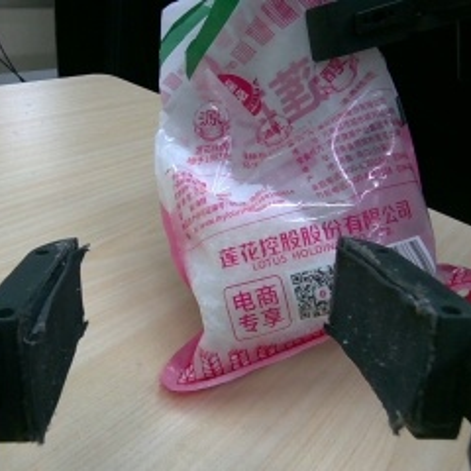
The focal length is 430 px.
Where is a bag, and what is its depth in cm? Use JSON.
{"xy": [289, 197], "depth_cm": 20.1}
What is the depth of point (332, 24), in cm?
18.0
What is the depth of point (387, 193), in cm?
20.0
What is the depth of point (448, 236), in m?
0.332
